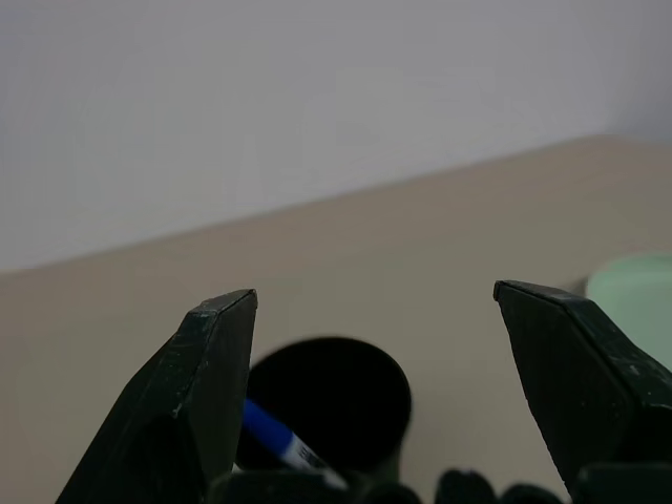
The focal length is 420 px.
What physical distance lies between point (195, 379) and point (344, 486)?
0.089 feet

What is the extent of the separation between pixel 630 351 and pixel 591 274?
41.0 centimetres

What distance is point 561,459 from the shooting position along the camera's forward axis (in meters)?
0.076

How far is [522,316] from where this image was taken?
91 mm

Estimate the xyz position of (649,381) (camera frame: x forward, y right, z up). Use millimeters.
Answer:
(60, 46, -19)

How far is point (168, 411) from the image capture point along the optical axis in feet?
0.192

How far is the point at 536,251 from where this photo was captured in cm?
46.3

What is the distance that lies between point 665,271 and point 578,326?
17.13 inches

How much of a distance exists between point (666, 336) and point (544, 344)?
1.090ft

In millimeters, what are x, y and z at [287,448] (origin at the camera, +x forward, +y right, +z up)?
(195, -23, -92)

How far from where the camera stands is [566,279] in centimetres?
40.9

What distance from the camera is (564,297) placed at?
0.079 meters

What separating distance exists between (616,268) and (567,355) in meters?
0.408

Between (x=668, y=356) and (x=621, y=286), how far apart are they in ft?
0.323

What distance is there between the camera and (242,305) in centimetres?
9.1

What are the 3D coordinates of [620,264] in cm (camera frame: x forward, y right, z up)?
(41.0, 28.4, -1.0)

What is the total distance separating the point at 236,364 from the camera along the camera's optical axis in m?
0.086

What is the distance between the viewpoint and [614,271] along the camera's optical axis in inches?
15.78
